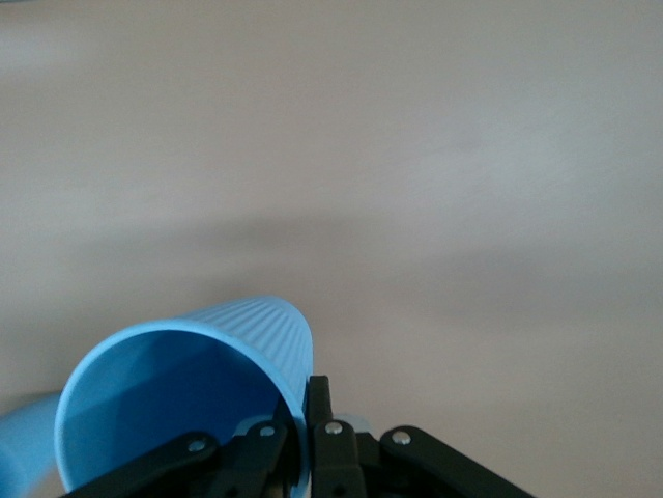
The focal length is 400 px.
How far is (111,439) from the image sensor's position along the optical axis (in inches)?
5.79

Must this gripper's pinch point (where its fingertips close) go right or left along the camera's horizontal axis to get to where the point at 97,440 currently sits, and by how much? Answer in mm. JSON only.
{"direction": "left", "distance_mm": 74}

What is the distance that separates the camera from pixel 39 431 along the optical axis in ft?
1.211

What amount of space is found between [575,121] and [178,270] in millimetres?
398

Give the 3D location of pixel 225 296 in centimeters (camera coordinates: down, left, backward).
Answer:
(4.6, 11.0, -40.5)

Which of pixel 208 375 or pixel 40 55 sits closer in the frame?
pixel 208 375

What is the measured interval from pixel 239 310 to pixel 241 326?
0.294ft

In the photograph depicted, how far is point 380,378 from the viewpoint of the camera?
0.402 metres

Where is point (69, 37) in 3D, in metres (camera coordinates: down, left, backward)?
(-0.204, 0.254, -0.381)

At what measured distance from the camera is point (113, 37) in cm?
37.8

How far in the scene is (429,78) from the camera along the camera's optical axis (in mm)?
358

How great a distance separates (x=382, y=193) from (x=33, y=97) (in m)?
0.357

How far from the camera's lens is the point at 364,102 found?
0.366 metres

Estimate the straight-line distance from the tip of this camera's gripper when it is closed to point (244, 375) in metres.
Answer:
0.071

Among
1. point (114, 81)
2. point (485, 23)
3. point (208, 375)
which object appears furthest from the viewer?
point (114, 81)

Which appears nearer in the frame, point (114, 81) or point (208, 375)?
point (208, 375)

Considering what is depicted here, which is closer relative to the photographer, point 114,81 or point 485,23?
point 485,23

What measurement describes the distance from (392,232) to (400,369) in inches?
5.40

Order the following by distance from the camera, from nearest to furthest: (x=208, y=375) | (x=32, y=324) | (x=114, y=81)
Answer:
(x=208, y=375) < (x=114, y=81) < (x=32, y=324)

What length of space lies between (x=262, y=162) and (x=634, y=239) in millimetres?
350

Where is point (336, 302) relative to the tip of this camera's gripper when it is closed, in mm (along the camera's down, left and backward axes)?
(-9, -13, -231)

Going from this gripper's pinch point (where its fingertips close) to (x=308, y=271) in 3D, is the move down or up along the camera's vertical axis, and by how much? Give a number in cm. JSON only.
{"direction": "up", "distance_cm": 4.0}

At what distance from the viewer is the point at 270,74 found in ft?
1.213

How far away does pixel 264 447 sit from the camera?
0.108 m

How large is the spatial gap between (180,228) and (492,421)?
366mm

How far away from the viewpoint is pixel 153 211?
1.309 feet

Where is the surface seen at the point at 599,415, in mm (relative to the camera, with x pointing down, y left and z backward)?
(161, -259, -387)
